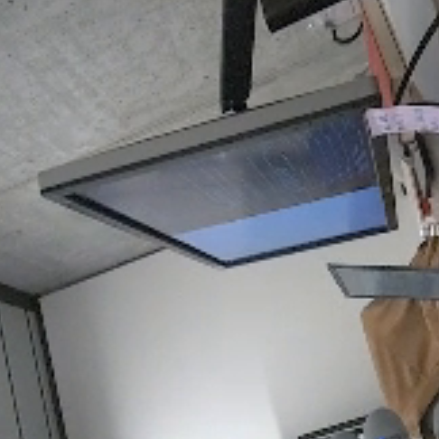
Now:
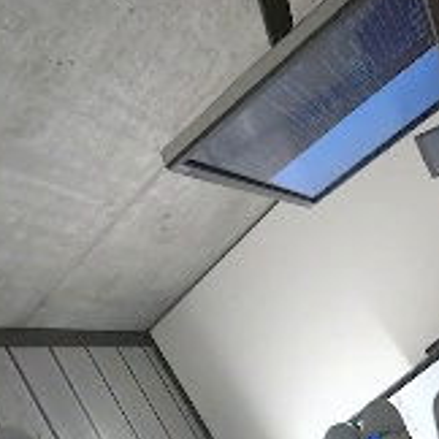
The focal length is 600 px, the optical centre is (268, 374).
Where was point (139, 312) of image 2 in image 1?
[33, 276]
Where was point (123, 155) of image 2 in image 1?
[58, 121]
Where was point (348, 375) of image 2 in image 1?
[222, 425]
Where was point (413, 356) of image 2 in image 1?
[287, 436]
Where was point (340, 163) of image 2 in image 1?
[257, 245]
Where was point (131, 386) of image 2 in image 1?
out of view
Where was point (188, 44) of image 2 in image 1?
[162, 47]
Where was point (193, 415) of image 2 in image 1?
[53, 403]
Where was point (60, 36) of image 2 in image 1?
out of view
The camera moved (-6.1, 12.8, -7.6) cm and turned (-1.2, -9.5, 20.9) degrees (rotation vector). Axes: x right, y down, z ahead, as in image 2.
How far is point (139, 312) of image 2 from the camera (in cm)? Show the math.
Same point in image 1: (33, 276)
Lens distortion: small, but non-square pixels can throw off triangulation
Estimated depth ≈ 268.8 cm
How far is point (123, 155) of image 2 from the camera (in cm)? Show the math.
Same point in image 1: (58, 121)
Lens distortion: small, but non-square pixels can throw off triangulation
Estimated depth ≈ 178.9 cm
